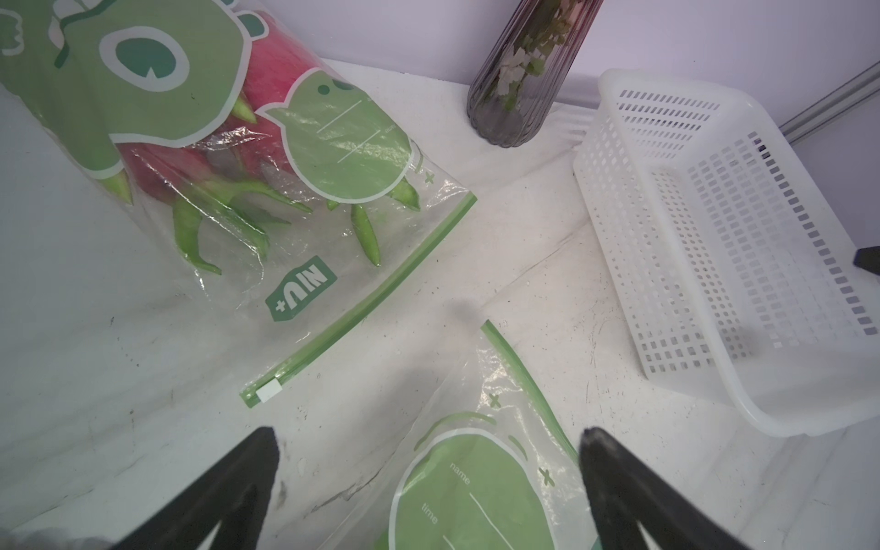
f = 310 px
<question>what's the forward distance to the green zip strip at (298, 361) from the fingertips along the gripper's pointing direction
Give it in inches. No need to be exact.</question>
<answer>4</answer>
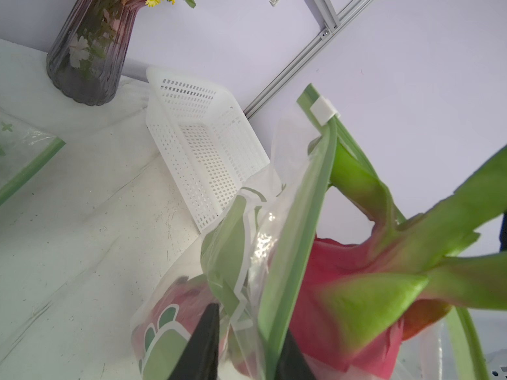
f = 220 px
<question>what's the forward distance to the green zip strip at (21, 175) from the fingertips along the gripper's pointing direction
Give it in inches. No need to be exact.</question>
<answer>7</answer>
